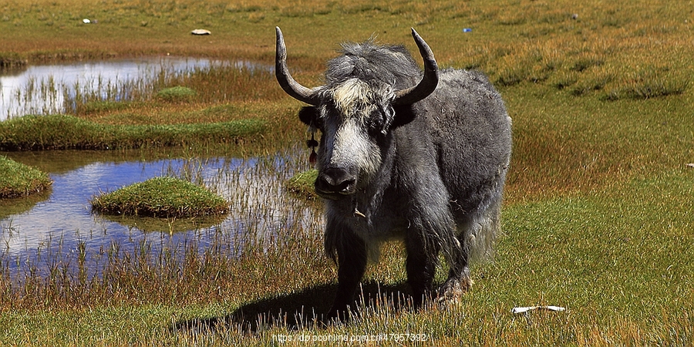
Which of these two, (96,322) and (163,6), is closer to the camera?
(96,322)

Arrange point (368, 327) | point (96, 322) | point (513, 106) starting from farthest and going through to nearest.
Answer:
point (513, 106), point (96, 322), point (368, 327)

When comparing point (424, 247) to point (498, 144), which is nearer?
point (424, 247)

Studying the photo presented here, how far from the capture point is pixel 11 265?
9.99 m

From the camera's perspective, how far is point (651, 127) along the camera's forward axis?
51.0 feet

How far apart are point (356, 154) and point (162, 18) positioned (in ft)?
143

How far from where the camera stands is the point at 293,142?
57.3 ft

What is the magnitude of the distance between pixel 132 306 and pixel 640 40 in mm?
19384

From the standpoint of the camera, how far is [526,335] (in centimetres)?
536

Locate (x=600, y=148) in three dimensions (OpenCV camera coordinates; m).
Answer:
(4.59, -0.45, 14.18)

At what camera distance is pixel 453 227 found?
7078 mm

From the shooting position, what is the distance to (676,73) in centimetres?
1814

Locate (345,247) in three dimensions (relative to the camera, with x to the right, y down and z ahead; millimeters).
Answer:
(-17, 641, 6816)

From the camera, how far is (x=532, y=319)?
19.6 feet

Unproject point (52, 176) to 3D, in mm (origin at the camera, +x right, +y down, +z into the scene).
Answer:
(-5604, 66, 14914)

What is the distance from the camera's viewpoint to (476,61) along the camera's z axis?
75.4ft

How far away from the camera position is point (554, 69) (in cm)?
2061

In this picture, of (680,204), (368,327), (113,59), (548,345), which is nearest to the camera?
(548,345)

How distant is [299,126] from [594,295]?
12.0 metres

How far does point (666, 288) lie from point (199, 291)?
15.8ft

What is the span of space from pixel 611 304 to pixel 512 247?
2560mm

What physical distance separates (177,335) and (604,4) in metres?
35.7
